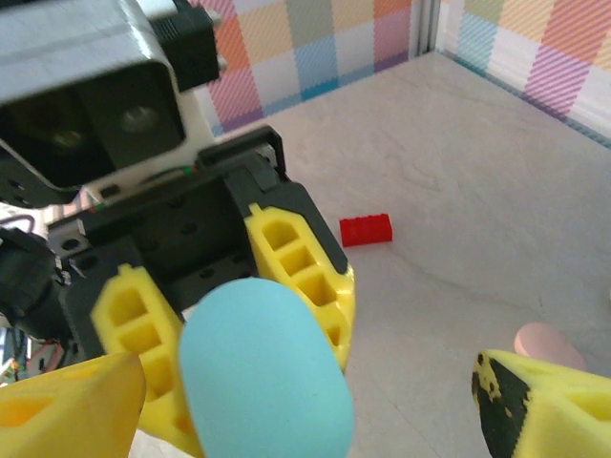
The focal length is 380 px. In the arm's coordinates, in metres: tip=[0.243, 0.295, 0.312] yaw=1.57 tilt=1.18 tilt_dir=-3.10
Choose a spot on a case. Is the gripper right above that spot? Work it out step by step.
Case: at (263, 382)
Spot straight below the gripper: (309, 378)
Gap right in the image ≈ -0.012 m
Gap up in the image ≈ -0.001 m
Image right, in the arm's axes = (cos(yaw), sin(yaw)) = (cos(1.57), sin(1.57)) = (0.001, 1.000)
Image up, in the arm's axes = (-sin(yaw), cos(yaw)) = (-1.000, 0.001)
Move = gap right × image right + gap up × image up = -0.012 × (0.001, 1.000) + (-0.001) × (-1.000, 0.001) = (0.001, -0.012) m
New position = tip + move = (0.243, 0.295) + (0.001, -0.012) = (0.244, 0.283) m
Length of the move = √(0.001² + (-0.012)²) = 0.012 m
Lined up (within 0.02 m)? 0.012 < 0.02, so yes
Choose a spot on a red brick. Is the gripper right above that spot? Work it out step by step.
Red brick: at (366, 229)
Spot straight below the gripper: (309, 378)
Gap right in the image ≈ 0.048 m
Gap up in the image ≈ 0.276 m
Image right, in the arm's axes = (cos(yaw), sin(yaw)) = (cos(1.57), sin(1.57)) = (0.001, 1.000)
Image up, in the arm's axes = (-sin(yaw), cos(yaw)) = (-1.000, 0.001)
Move = gap right × image right + gap up × image up = 0.048 × (0.001, 1.000) + 0.276 × (-1.000, 0.001) = (-0.276, 0.048) m
New position = tip + move = (0.243, 0.295) + (-0.276, 0.048) = (-0.033, 0.343) m
Length of the move = √((-0.276)² + 0.048²) = 0.280 m
Lined up (within 0.02 m)? 0.280 ≥ 0.02, so no
